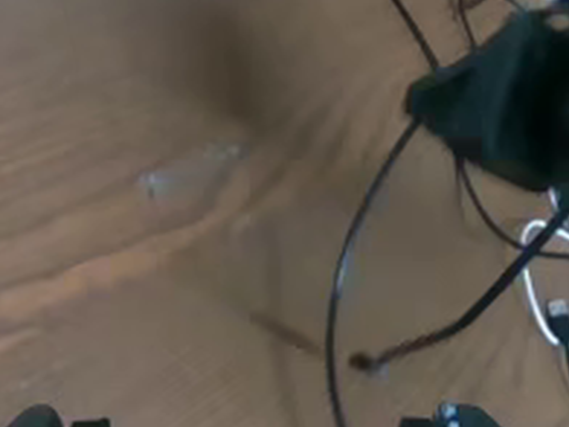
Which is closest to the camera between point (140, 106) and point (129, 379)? point (129, 379)
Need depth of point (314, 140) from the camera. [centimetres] 62.9 cm
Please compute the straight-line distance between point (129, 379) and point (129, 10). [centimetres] 23.6 cm
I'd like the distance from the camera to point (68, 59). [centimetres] 52.6 cm
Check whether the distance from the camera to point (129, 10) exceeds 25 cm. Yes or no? yes
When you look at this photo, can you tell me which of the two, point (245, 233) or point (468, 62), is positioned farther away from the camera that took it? point (245, 233)
